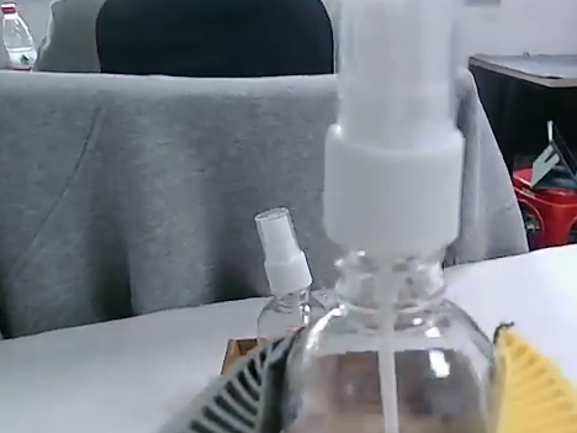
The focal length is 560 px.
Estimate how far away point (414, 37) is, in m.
0.080
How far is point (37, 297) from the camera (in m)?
0.463
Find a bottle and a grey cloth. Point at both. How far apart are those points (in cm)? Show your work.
Bottle: at (391, 404), depth ≈ 9.6 cm
Grey cloth: at (120, 188), depth ≈ 43.4 cm
Offset across the image ≈ 20.7 cm
Depth offset = 43.4 − 9.6 = 33.8 cm
Distance = √(offset across the image² + depth offset²) = √(20.7² + 33.8²) = 39.6 cm
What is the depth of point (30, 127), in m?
0.415
